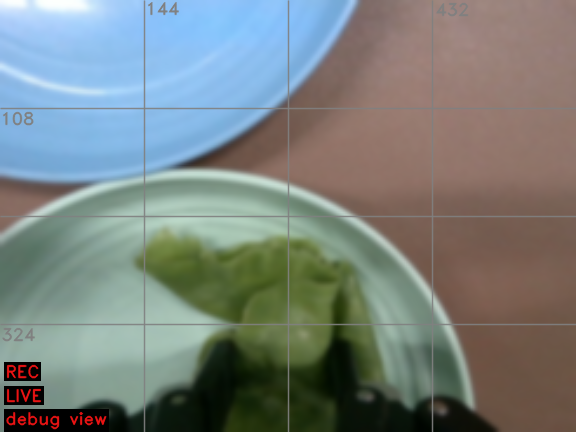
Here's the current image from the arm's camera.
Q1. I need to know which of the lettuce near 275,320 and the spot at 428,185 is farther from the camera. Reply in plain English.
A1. That would be the spot at 428,185.

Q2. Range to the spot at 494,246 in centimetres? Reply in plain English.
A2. The spot at 494,246 sits about 16.8 cm away.

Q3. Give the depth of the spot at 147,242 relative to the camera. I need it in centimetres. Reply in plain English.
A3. The depth is 15.7 cm.

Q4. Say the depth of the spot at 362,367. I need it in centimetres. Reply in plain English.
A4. 15.2 cm or so.

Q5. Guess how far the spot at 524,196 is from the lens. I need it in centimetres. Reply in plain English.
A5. Approximately 16.4 cm.

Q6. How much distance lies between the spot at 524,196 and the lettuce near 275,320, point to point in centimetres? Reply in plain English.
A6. They're about 11.5 cm apart.

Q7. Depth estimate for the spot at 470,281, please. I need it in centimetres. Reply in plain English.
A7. It's roughly 17.1 cm from the lens.

